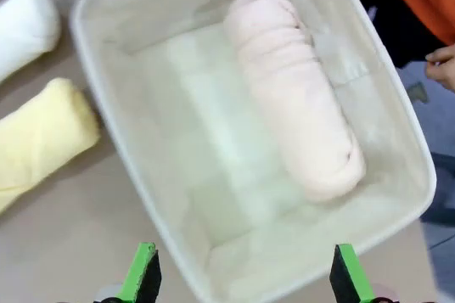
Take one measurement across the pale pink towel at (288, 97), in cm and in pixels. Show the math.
Actual size ≈ 7.0 cm
Edges: (260, 110), (328, 80)
Size in the image = sqrt((328 - 260)^2 + (110 - 80)^2) = 74 px
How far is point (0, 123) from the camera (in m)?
0.229
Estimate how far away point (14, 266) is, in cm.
29.6
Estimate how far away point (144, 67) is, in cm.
30.9
